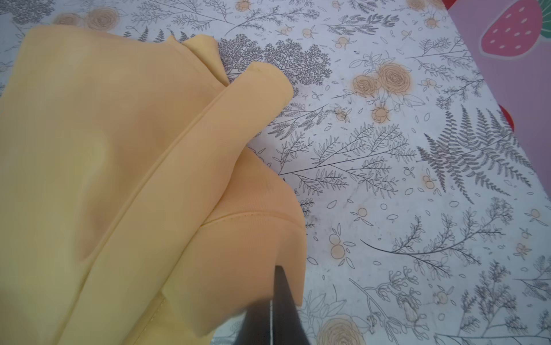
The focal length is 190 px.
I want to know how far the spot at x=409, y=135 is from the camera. 21.5cm
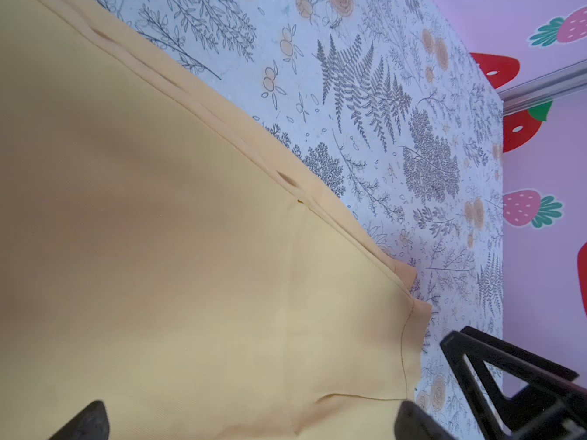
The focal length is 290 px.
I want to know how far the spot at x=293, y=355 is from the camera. 20.4cm
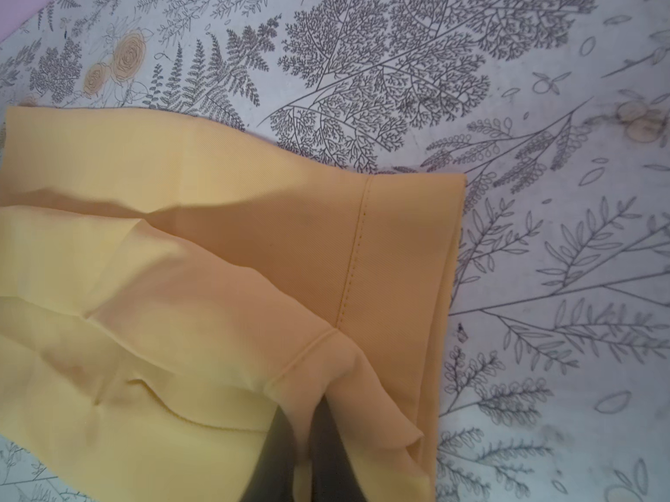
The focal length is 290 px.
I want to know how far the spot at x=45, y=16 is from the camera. 26.0cm
